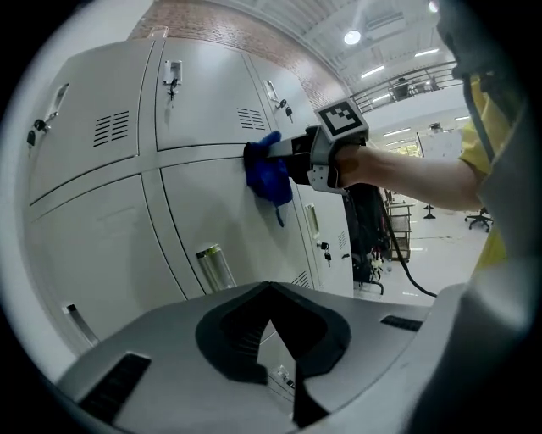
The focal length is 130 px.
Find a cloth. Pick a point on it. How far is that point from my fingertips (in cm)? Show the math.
Where the fingertips would meet: pixel (280, 275), depth ~ 11.0 cm
Cloth: pixel (268, 178), depth ~ 24.7 cm
Ahead = object depth - fingertip depth = 24.7 - 11.0 = 13.7 cm
Right of the fingertips ~ -1.4 cm
Down from the fingertips ~ -13.0 cm
Straight-line distance = sqrt(ahead**2 + right**2 + down**2) = sqrt(13.7**2 + (-1.4)**2 + (-13.0)**2) = 18.9 cm
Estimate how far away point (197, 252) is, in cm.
18.6
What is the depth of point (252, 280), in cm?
24.1
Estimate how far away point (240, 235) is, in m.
0.233
